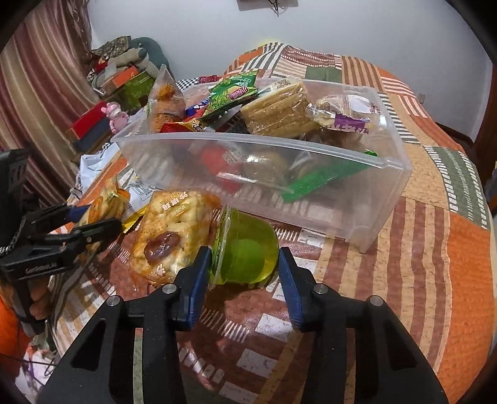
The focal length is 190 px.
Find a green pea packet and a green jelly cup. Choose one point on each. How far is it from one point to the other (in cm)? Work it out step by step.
Green pea packet: at (235, 90), depth ≈ 13.6 cm
Green jelly cup: at (245, 243), depth ≈ 10.9 cm
Gap across the image ≈ 11.5 cm
Depth gap = 13.6 − 10.9 = 2.7 cm
Total distance = √(gap across the image² + depth gap²) = √(11.5² + 2.7²) = 11.8 cm
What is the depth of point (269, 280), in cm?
12.0
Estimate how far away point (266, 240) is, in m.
0.115
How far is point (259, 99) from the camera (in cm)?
12.5
